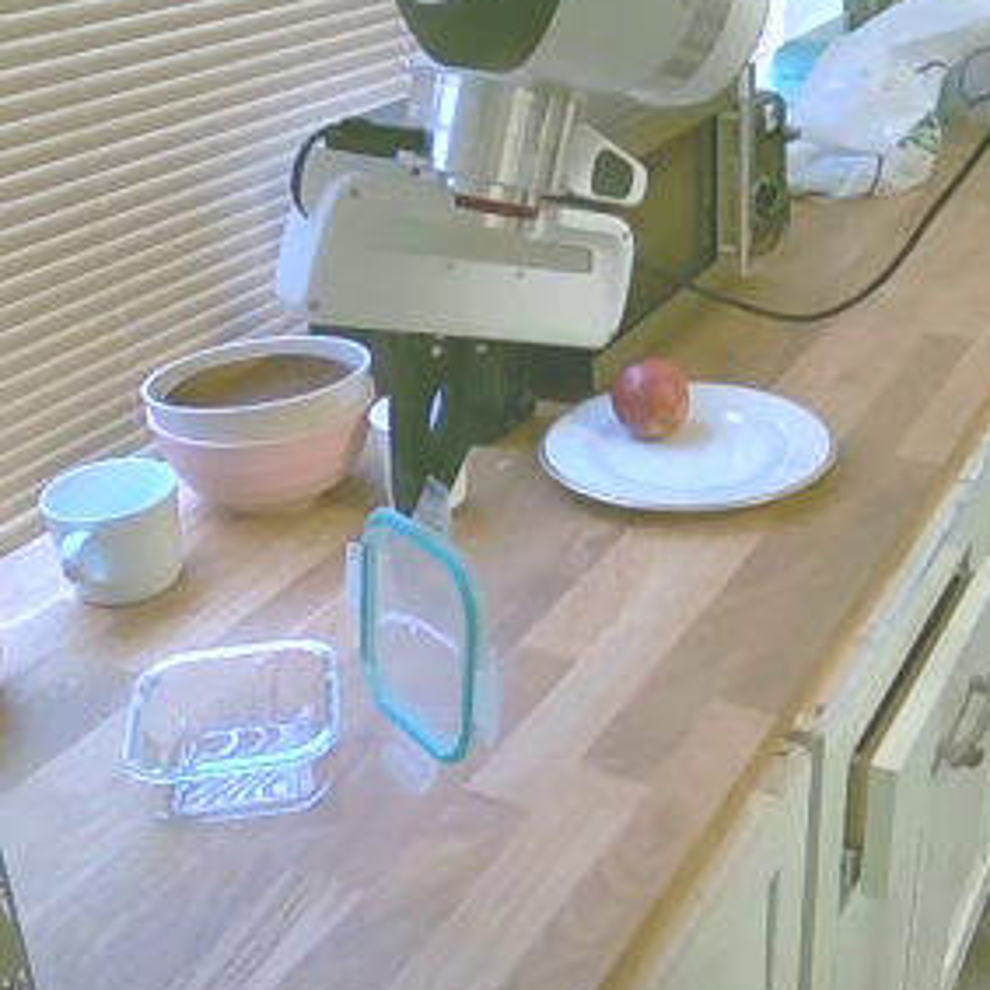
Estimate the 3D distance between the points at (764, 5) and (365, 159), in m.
0.196
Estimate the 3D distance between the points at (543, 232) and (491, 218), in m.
0.036
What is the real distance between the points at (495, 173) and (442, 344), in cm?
9.5
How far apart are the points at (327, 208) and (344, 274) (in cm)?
3.3
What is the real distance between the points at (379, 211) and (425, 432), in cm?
12.2
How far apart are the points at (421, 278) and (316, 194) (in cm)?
6.7
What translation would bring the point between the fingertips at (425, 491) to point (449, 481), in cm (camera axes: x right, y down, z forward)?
1.4, -0.6, -0.7
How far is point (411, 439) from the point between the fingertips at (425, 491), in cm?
3.2
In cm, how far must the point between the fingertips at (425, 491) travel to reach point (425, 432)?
4.1
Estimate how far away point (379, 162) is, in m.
0.660
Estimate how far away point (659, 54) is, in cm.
58.4
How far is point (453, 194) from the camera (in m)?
0.677
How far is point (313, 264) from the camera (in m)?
0.647
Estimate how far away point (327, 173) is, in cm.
65.1
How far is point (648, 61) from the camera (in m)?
0.586
